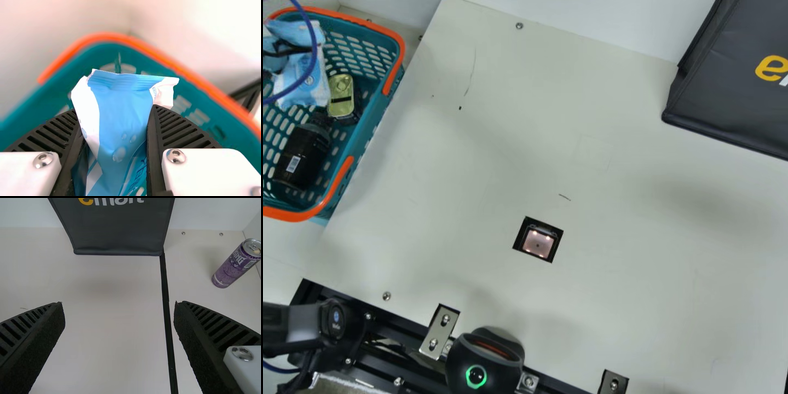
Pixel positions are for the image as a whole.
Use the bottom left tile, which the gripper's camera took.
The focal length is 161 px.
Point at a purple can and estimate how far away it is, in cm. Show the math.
Position in the image: (236, 264)
Edges: (230, 254), (245, 272)
Size in pixels = √((245 - 230)² + (272 - 254)²) = 23 px
Real size ≈ 5.8 cm
Depth = focal length · real size / size in pixels = 161 · 5.8 / 23 = 40.6 cm
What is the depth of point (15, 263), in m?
0.521
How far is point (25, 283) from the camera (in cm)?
48.9
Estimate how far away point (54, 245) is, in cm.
55.4
